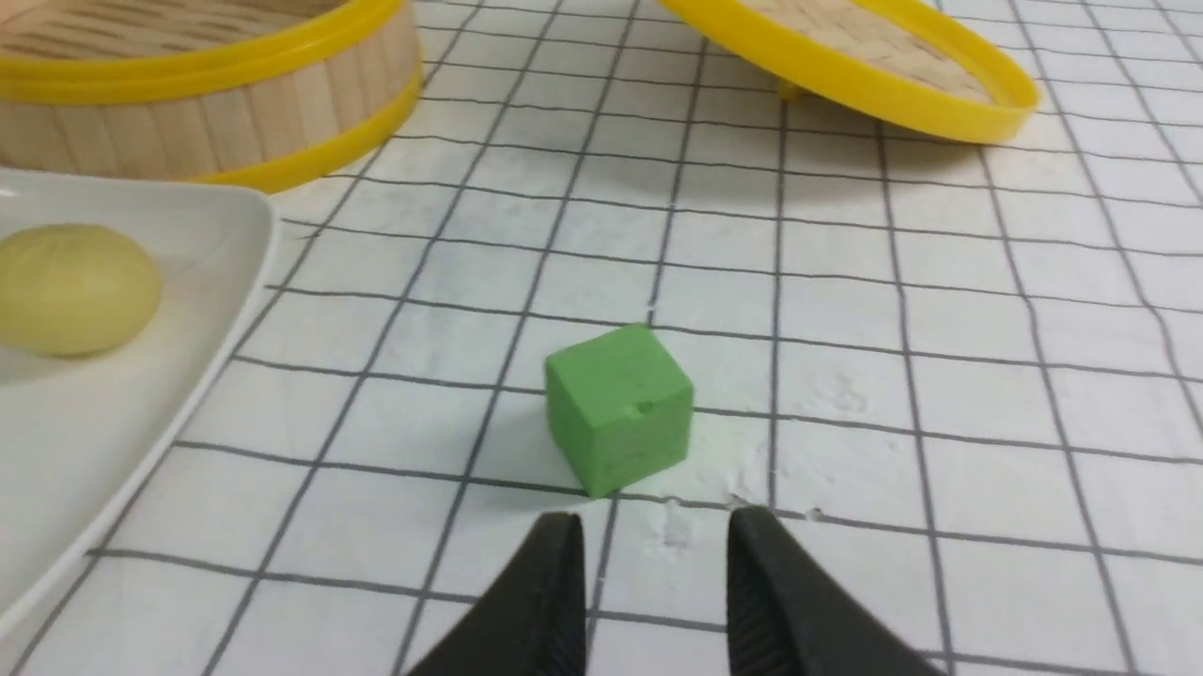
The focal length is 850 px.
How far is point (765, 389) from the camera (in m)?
0.296
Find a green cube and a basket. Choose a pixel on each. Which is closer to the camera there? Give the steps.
Green cube: pixel (620, 388), depth ≈ 24.8 cm
Basket: pixel (240, 92), depth ≈ 34.6 cm
Depths: 24.8 < 34.6
Answer: green cube
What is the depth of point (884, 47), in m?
0.481
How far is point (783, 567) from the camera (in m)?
0.097
